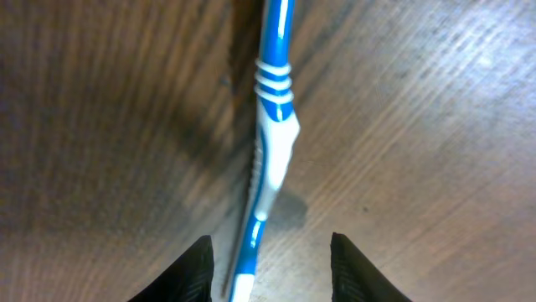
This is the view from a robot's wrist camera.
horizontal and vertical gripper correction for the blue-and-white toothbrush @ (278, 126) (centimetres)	0.4 to the right; 4.7 up
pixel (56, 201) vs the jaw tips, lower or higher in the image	higher
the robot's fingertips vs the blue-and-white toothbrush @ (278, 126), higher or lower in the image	lower
